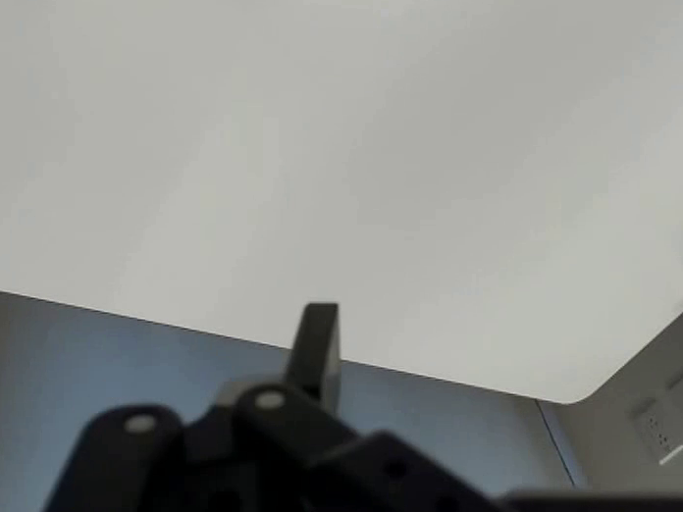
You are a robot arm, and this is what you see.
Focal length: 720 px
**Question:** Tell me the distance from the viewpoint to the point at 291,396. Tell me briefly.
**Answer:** Maybe 4.6 inches.

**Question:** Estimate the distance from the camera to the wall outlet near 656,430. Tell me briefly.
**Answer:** 47.2 inches or so.

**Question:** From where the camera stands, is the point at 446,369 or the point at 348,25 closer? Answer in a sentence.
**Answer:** The point at 348,25 is nearer the lens.

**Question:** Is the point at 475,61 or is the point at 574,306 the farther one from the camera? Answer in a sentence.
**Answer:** The point at 574,306, it's more distant.

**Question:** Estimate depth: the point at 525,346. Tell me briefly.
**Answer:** Approximately 18.3 inches.

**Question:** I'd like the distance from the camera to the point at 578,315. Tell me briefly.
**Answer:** Roughly 17.9 inches from the viewpoint.

